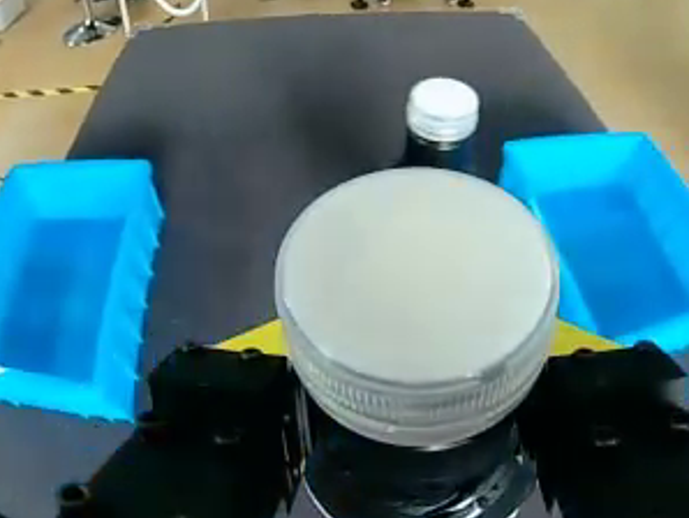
Tell me the distance from the camera to the surface at (202, 313).
=> It's 40.8 cm away.
distance camera the standing bottle seen at (440, 116)
=> Approximately 25.8 cm.
Work out which of the surface at (461, 285) and the surface at (636, 105) is closer to the camera.
=> It's the surface at (461, 285).
Give me the range from the camera to the surface at (77, 153).
=> Its depth is about 53.2 cm.
Is the surface at (558, 361) farther from the camera than the surface at (199, 142)?
=> No.
